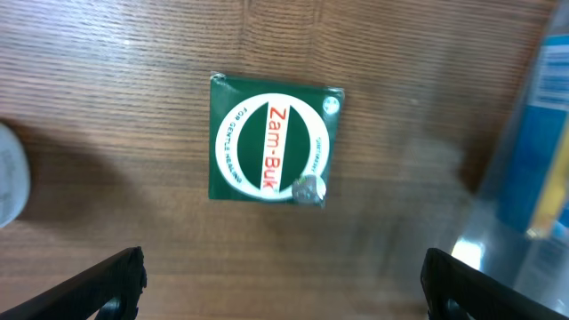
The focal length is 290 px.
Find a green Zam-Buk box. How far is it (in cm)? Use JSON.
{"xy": [273, 119], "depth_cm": 13.9}
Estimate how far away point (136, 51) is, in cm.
14.8
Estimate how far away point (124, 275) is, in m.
0.084
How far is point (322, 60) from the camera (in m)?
0.158
